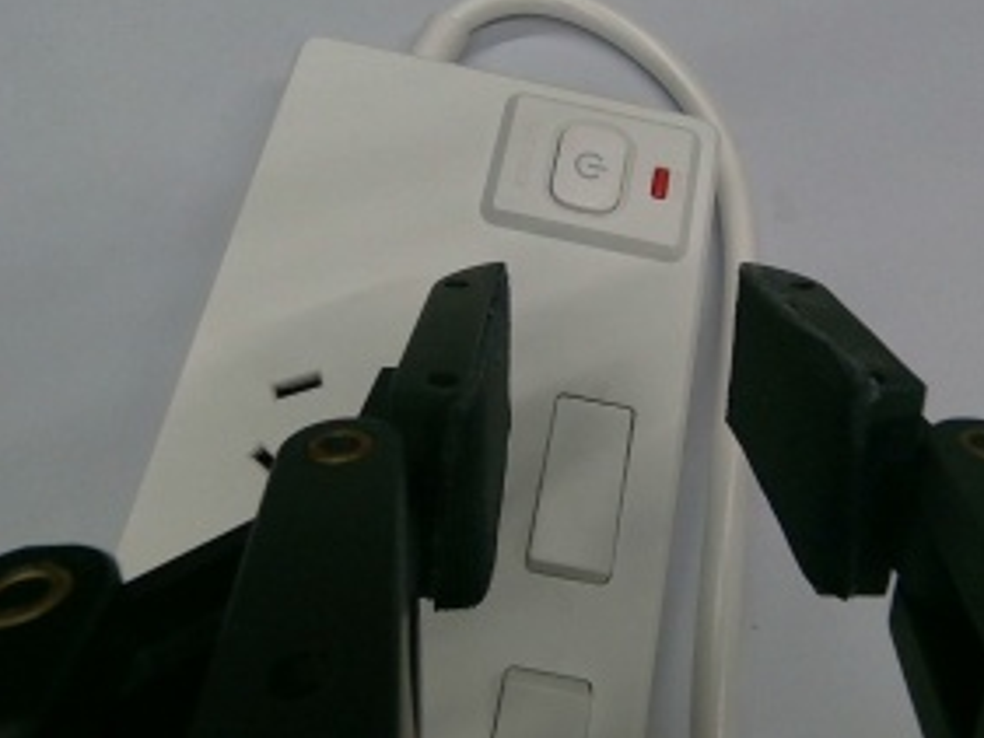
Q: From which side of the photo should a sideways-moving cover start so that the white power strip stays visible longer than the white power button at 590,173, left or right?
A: right
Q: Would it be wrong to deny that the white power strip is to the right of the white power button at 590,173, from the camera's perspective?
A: no
